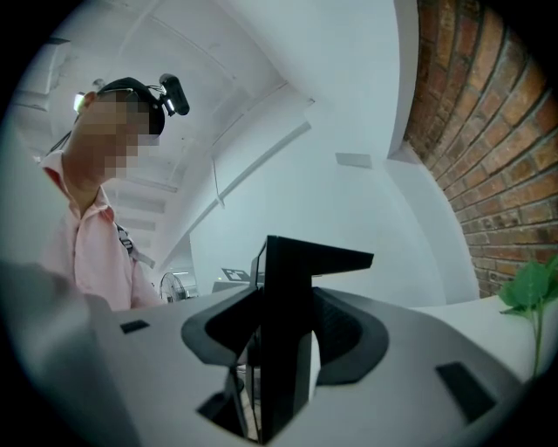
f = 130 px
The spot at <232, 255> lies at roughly 4.2ft from the camera.
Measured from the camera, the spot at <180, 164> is 7.0ft away.
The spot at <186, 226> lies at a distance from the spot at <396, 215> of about 8.7ft.
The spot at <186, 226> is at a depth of 6.4ft.
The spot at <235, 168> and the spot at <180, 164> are 5.8ft apart.
